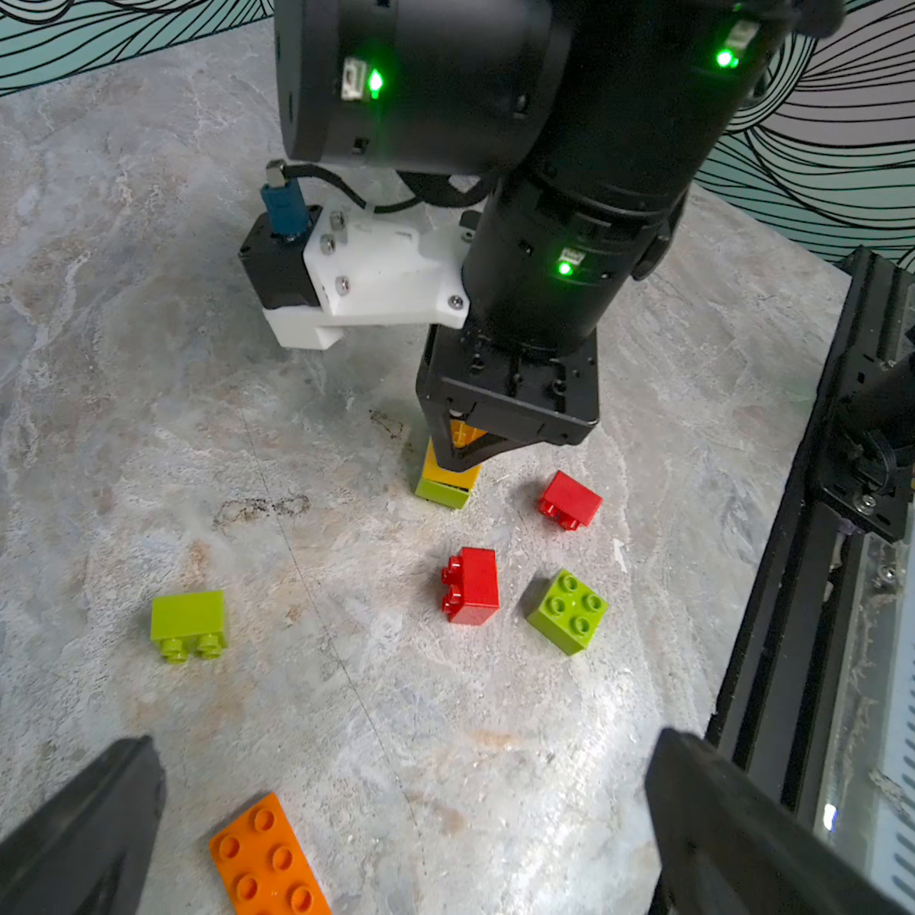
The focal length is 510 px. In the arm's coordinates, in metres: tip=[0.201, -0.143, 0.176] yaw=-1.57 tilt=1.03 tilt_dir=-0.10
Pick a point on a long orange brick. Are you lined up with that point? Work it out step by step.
Long orange brick: pixel (271, 858)
Where the gripper would land if it went straight down: (343, 788)
Gap right in the picture ≈ -0.030 m
Gap up in the picture ≈ -0.025 m
Picture right, in the arm's axes = (cos(yaw), sin(yaw)) = (cos(-1.57), sin(-1.57)) = (0.001, -1.000)
Picture up, in the arm's axes = (-sin(yaw), cos(yaw)) = (1.000, 0.001)
Move = gap right × picture right + gap up × picture up = -0.030 × (0.001, -1.000) + (-0.025) × (1.000, 0.001) = (-0.025, 0.030) m
Goal = tip + move = (0.201, -0.143) + (-0.025, 0.030) = (0.176, -0.113) m
Length of the move = √((-0.025)² + 0.030²) = 0.039 m
Lined up (within 0.02 m)? 0.039 ≥ 0.02, so no
